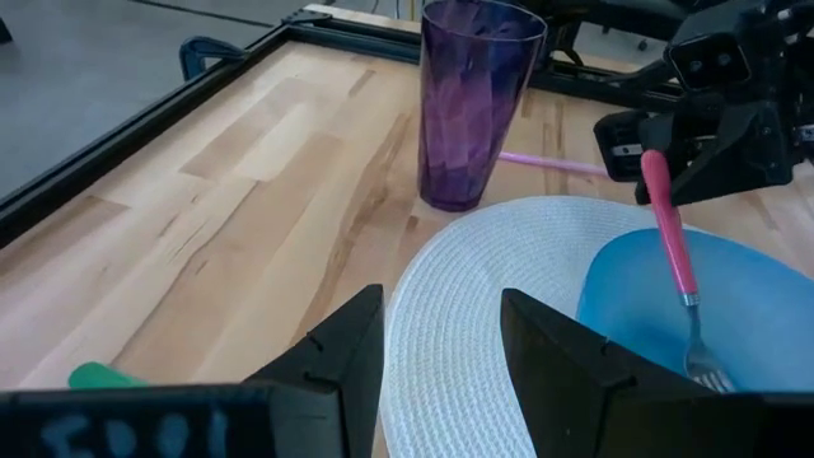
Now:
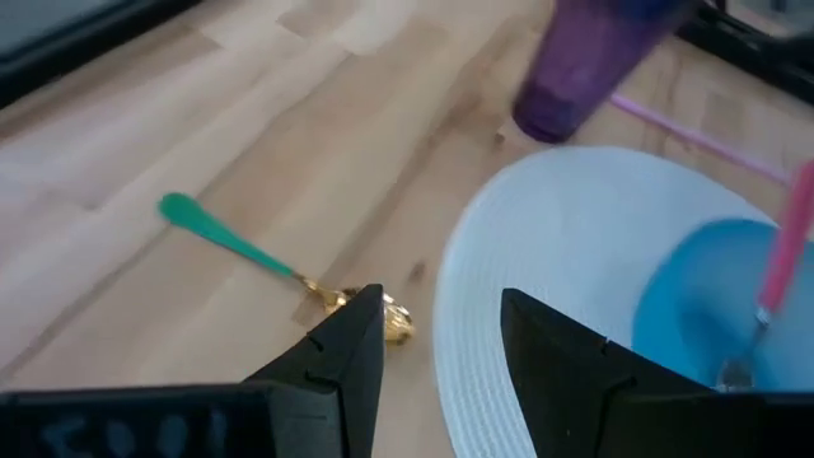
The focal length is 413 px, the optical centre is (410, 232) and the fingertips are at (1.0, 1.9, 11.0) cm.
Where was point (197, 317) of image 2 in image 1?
out of view
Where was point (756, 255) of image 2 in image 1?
[660, 255]
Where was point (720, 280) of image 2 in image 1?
[643, 287]
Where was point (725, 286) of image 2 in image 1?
[650, 292]
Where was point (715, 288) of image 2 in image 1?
[642, 296]
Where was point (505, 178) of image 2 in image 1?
[427, 253]
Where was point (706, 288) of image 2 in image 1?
[634, 298]
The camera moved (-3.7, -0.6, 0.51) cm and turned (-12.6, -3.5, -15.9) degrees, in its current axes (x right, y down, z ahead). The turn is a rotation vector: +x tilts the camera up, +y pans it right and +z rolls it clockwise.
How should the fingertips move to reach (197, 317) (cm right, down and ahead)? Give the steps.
In image 1: out of view, so can't triangulate
Depth by eye ~ 22.3 cm
Right of the camera = (x - centre x) * depth / focal length = (197 - 410) * 22.3 / 413 = -11.5 cm
Down from the camera = (y - centre y) * depth / focal length = (317 - 232) * 22.3 / 413 = 4.6 cm
From the fingertips = (right, down, depth) - fingertips = (-11.5, 4.6, 22.3) - (1.0, 1.9, 11.0) = (-12.5, 2.7, 11.3) cm
Between the fingers? no
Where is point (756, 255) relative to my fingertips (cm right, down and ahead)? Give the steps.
In image 1: (660, 255)
Lens distortion: small
Without the rotation = (660, 255) rotated by (12.6, 3.5, 15.9) degrees = (690, 238)
Disparity in x = 690 - 756 = -66 px
Pixels from centre = 690 - 410 = 280 px
Depth = (focal length * move right - pixels from centre * move ahead) / disparity = (413 * (-3.7) - 280 * 0.51) / (-66) = (-1528.1 - 142.8) / (-66) = -1670.9 / (-66) = 25.3 cm
Right of the camera ~ 21.5 cm
Down from the camera ~ 1.4 cm
From the fingertips = (right, down, depth) - fingertips = (21.5, 1.4, 25.3) - (1.0, 1.9, 11.0) = (20.5, -0.5, 14.3) cm
Between the fingers? no
